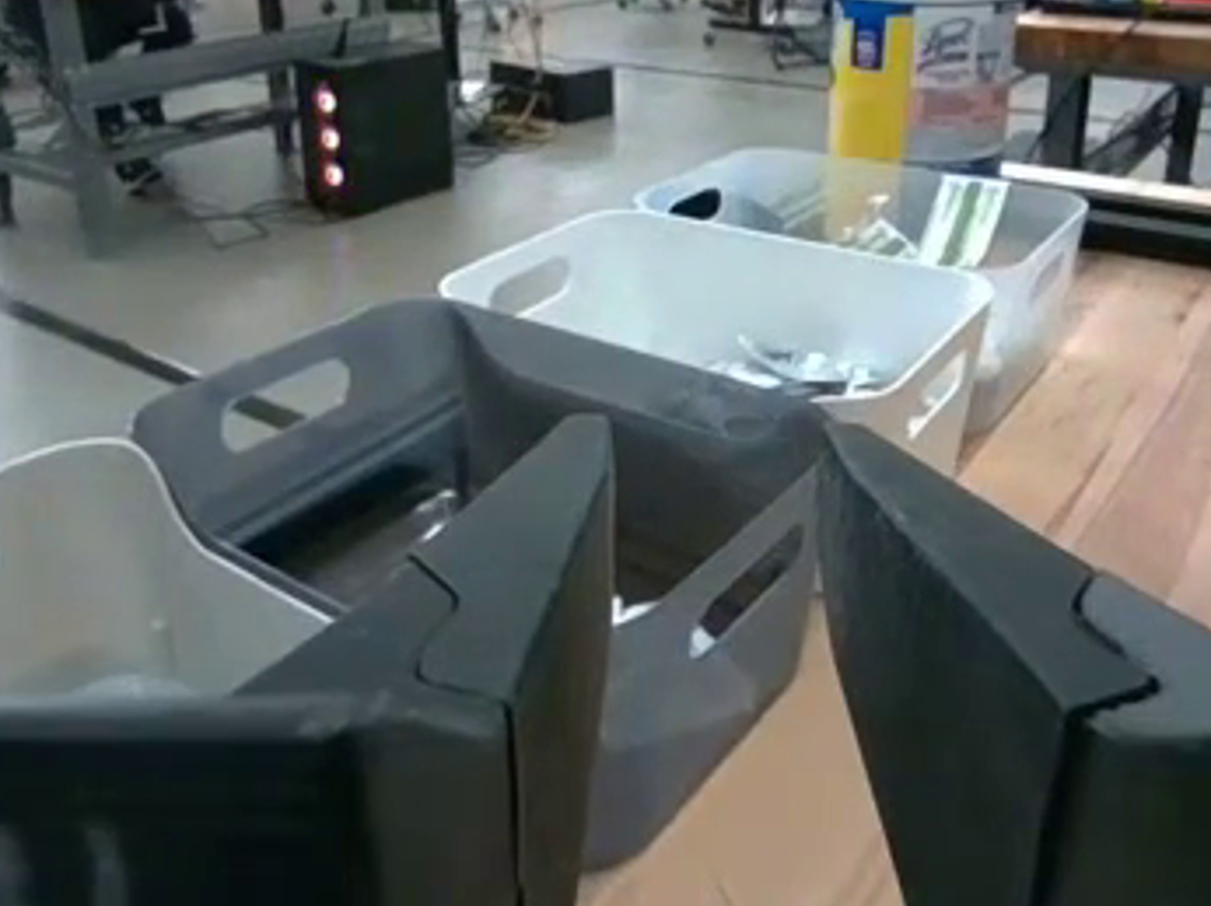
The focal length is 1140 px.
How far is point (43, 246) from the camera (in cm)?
334.8
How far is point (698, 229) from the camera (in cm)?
53.3
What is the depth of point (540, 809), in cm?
6.6
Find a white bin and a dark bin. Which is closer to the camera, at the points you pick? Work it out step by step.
White bin: at (670, 285), depth ≈ 54.9 cm
Dark bin: at (313, 505), depth ≈ 42.2 cm
Depths: 42.2 < 54.9
Closer to the camera: dark bin
